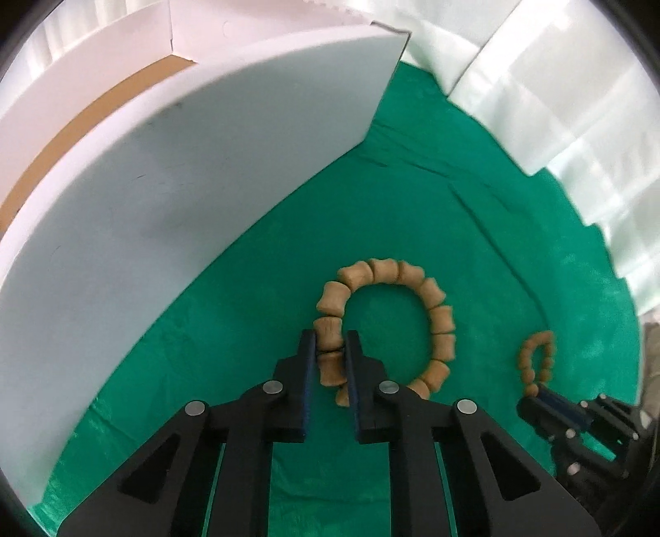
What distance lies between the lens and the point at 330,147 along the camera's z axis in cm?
14.7

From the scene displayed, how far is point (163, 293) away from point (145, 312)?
0.046 ft

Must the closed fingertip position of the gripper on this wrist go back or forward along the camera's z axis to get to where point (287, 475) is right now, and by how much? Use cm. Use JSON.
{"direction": "back", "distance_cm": 2.7}

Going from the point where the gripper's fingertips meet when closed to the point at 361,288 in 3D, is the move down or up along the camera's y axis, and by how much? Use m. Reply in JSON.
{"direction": "up", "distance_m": 0.027}

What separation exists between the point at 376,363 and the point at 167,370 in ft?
0.353

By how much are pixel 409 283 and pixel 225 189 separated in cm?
11.0

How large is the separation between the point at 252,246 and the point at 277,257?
1.6 centimetres

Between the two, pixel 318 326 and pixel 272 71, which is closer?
pixel 272 71

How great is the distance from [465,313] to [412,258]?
53 mm

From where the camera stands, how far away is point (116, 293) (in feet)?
0.241

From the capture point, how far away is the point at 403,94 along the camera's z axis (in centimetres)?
22.5

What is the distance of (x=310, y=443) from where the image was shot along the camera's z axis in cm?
11.2

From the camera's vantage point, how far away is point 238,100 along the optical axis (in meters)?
0.063

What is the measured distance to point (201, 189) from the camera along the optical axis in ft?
0.270

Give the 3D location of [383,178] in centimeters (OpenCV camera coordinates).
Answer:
(4.1, -7.0, 17.5)

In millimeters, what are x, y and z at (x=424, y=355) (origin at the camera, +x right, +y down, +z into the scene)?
(57, 49, 138)

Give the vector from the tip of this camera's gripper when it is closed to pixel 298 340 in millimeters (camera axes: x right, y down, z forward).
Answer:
(-15, 0, -1)

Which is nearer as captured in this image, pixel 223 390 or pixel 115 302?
pixel 115 302

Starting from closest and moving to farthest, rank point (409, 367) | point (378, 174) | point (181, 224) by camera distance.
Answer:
point (181, 224) → point (409, 367) → point (378, 174)

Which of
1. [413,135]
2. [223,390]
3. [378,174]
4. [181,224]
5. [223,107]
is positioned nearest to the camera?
[223,107]

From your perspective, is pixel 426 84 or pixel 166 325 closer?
pixel 166 325

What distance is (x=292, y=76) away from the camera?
0.232ft

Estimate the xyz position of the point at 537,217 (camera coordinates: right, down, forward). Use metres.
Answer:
(0.236, -0.063, 0.209)

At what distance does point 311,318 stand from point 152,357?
94 millimetres

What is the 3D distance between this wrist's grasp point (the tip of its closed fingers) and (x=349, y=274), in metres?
0.036

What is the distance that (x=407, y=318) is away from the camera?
0.471ft

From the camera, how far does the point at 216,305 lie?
0.126 m
